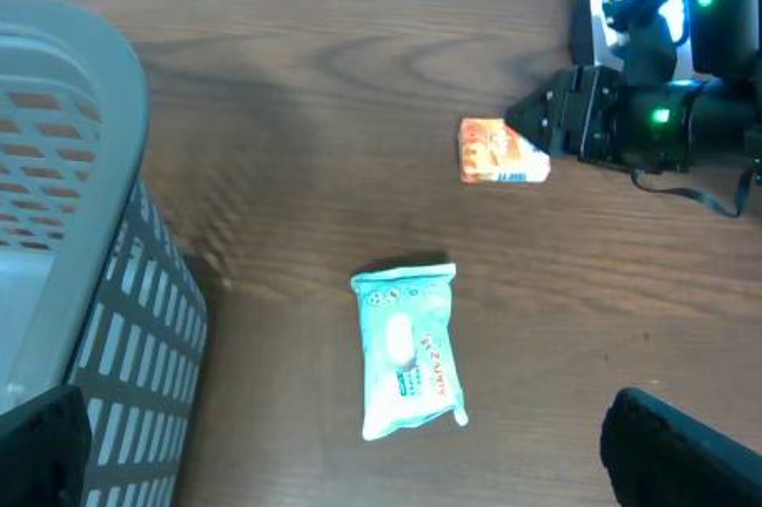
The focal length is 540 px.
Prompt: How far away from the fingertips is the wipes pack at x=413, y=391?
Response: ~31.3 centimeters

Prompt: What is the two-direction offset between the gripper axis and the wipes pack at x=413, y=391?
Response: right: 5.3 centimeters and down: 20.7 centimeters

